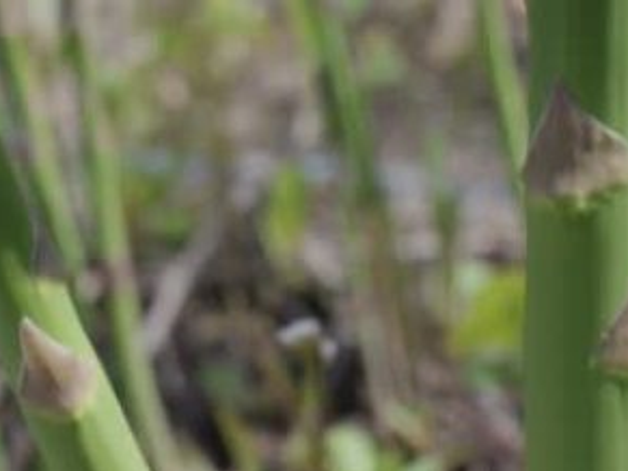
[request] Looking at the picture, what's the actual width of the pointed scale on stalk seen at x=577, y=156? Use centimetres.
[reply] 1.0cm
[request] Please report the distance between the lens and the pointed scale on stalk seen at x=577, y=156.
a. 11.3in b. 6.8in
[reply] a
